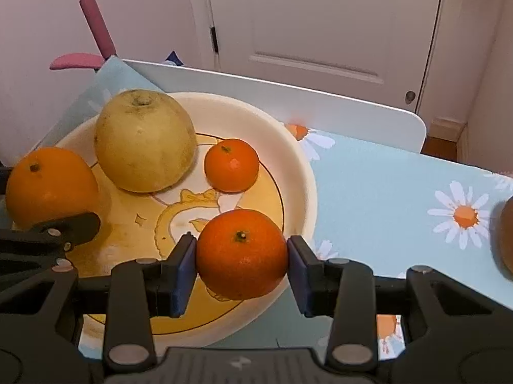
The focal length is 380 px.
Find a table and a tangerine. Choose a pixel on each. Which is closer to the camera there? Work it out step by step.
Table: pixel (381, 197), depth ≈ 25.6 cm
Tangerine: pixel (242, 254), depth ≈ 12.5 cm
Compare the depths: 12.5 < 25.6
Closer to the camera: tangerine
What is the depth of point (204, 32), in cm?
135.4
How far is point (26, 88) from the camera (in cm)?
74.9
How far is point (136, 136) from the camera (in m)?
0.233
